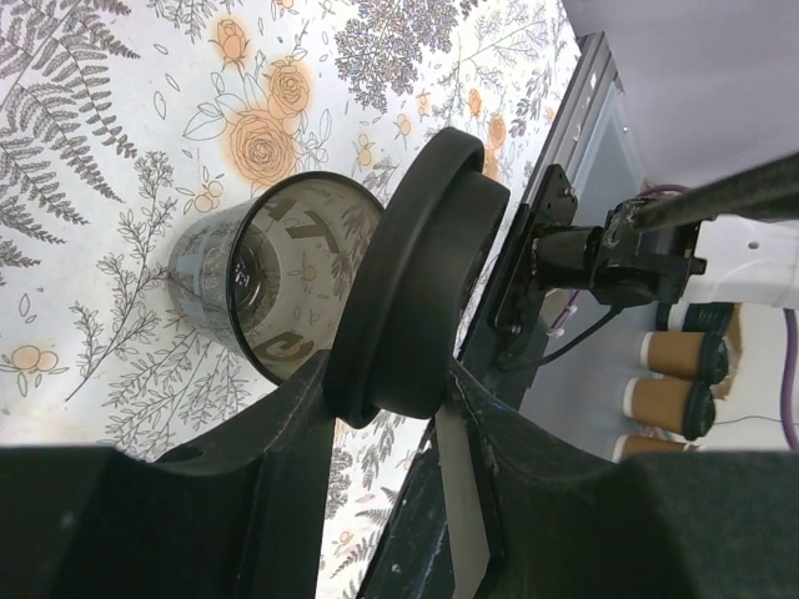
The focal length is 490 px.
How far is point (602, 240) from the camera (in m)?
0.440
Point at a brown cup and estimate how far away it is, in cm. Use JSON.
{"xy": [692, 356], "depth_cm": 72.7}
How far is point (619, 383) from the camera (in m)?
0.724
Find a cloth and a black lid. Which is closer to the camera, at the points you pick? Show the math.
Cloth: at (154, 112), depth ~ 23.2 cm
Black lid: at (700, 406), depth ~ 67.2 cm
Compare the depths: 23.2 < 67.2
Closer to the camera: cloth
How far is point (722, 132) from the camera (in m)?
0.616
